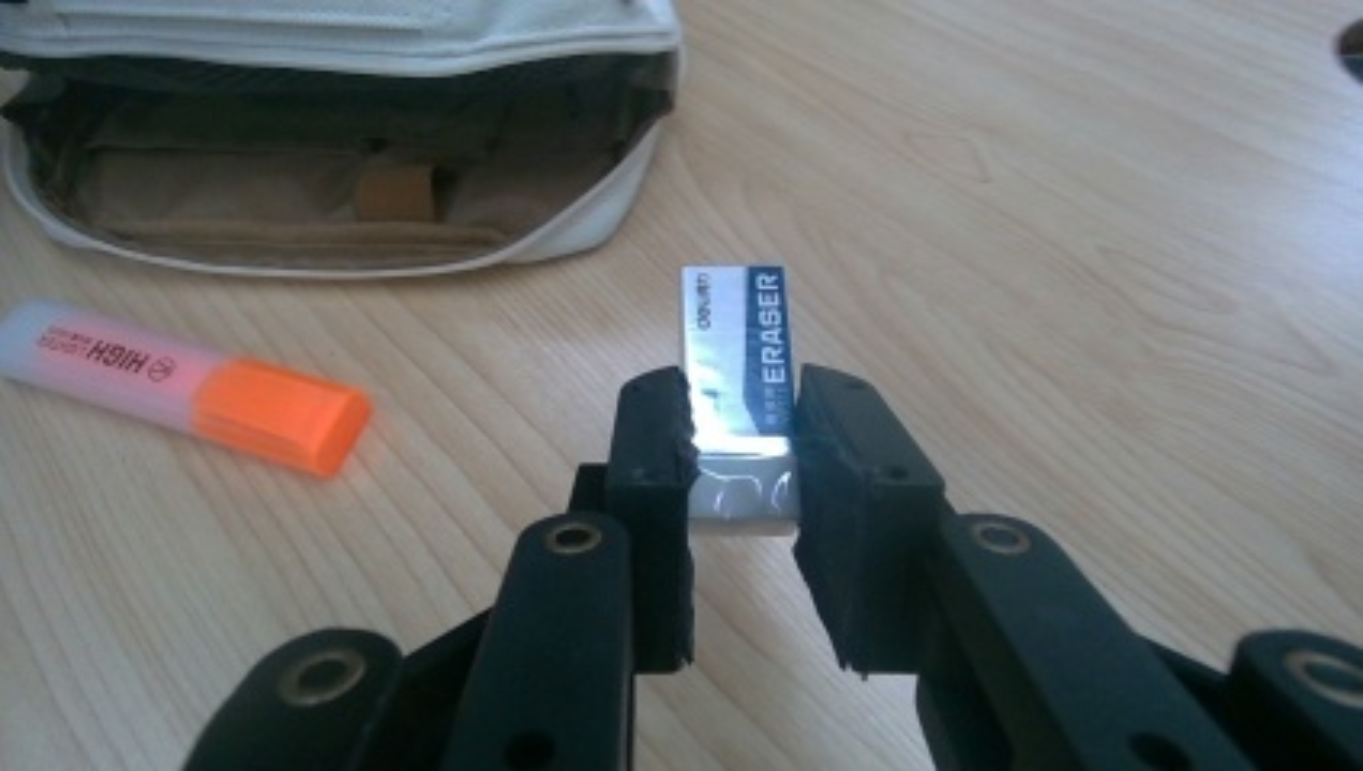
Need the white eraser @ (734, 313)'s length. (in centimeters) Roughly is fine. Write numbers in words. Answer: Four centimetres
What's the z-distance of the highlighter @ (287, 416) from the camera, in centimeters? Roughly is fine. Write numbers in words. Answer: Eighteen centimetres
